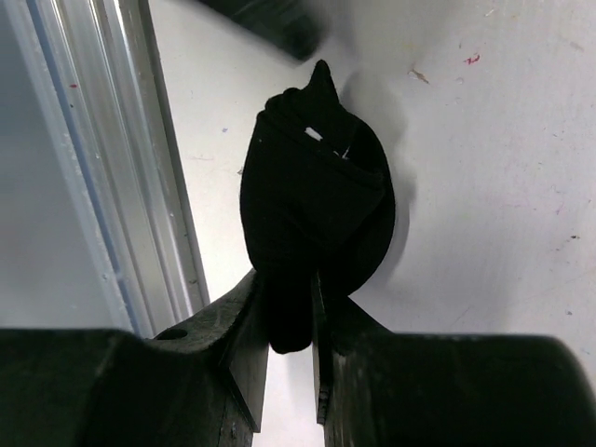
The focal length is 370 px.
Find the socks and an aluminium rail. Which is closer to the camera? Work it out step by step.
Socks: at (317, 200), depth ≈ 10.9 cm
Aluminium rail: at (94, 167), depth ≈ 20.7 cm
Depths: 10.9 < 20.7
Closer: socks
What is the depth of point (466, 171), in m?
0.108
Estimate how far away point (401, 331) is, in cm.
14.2
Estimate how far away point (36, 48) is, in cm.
19.0
